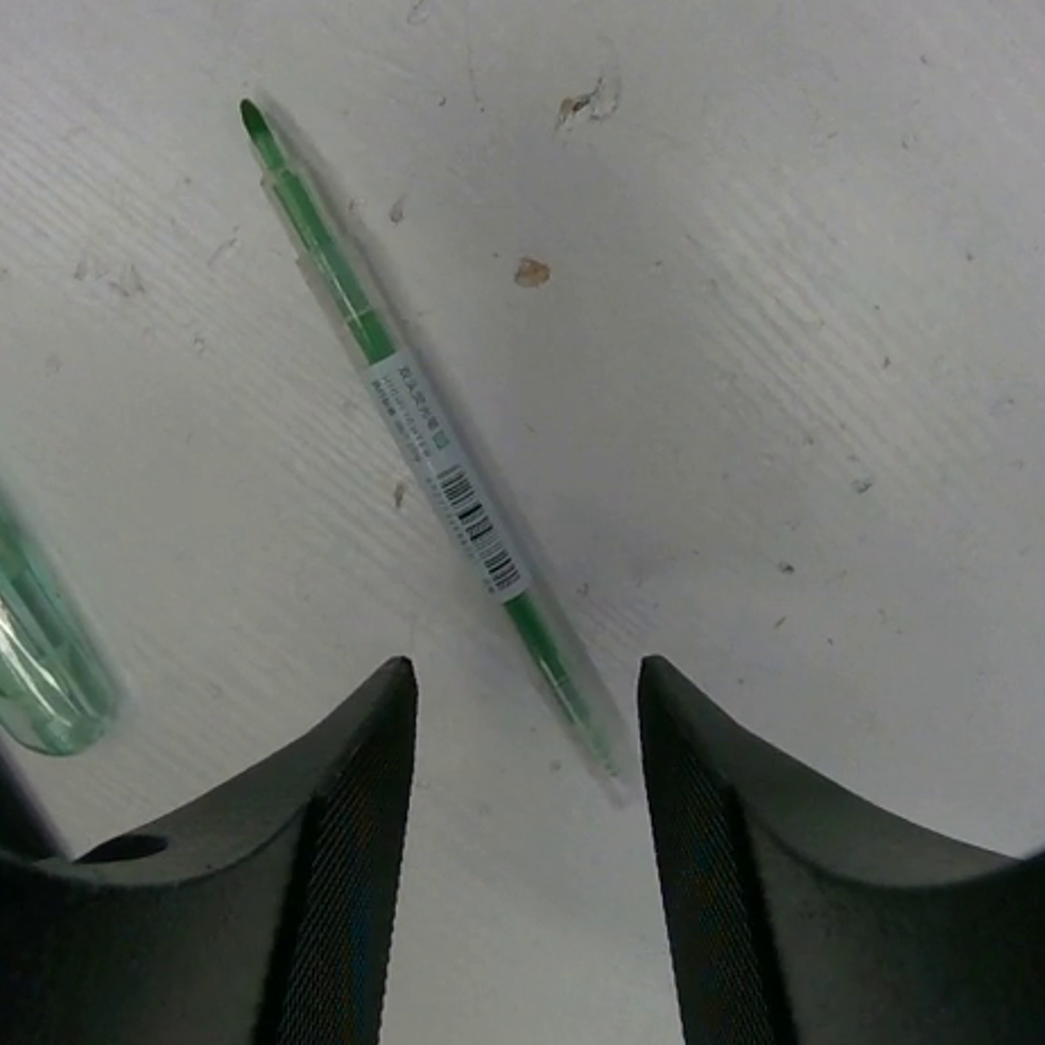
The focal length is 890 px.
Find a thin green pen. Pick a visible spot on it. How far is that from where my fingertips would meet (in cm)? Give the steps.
Where the fingertips would meet: at (527, 646), depth ≈ 14.9 cm
Thin green pen: at (333, 265), depth ≈ 14.9 cm
Ahead = object depth - fingertip depth = 14.9 - 14.9 = 0.0 cm
Right of the fingertips ≈ -3.2 cm
Down from the fingertips ≈ -6.4 cm
Straight-line distance = √(ahead² + right² + down²) = √(0.0² + (-3.2)² + (-6.4)²) = 7.2 cm
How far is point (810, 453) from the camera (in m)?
0.16
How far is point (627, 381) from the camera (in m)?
0.15
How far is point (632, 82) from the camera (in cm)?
13.7
